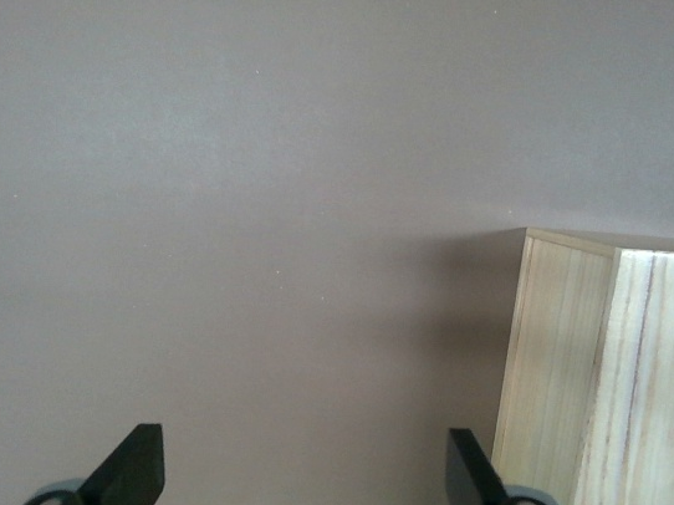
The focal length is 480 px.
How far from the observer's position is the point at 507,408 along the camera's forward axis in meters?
0.610

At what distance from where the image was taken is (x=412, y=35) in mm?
579

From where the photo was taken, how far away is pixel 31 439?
2.112 feet

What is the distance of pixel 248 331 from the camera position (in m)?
0.625

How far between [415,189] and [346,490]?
1.382 ft

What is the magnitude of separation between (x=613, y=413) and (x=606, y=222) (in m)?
0.279

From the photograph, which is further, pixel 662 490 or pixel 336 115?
pixel 336 115

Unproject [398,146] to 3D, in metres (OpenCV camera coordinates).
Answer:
(0.075, -0.129, 0.595)

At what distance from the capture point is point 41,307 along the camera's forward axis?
62.0 centimetres

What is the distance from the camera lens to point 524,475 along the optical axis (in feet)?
1.777

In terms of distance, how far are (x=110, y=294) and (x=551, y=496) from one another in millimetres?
564

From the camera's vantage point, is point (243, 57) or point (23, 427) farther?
point (23, 427)

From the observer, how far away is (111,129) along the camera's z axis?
0.592m

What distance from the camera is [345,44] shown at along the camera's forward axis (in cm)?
58.0

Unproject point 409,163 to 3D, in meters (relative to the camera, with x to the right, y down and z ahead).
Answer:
(0.089, -0.109, 0.598)

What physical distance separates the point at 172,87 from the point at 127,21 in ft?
0.293

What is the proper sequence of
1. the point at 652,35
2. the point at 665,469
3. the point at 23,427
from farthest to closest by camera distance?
the point at 23,427 → the point at 652,35 → the point at 665,469

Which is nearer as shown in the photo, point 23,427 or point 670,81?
point 670,81

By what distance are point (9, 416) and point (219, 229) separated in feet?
1.283

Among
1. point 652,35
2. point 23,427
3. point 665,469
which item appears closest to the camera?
point 665,469

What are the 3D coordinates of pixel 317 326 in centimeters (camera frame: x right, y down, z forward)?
(-2.5, 9.7, 62.5)

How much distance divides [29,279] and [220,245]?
0.833 ft

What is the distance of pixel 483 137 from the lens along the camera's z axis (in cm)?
59.4
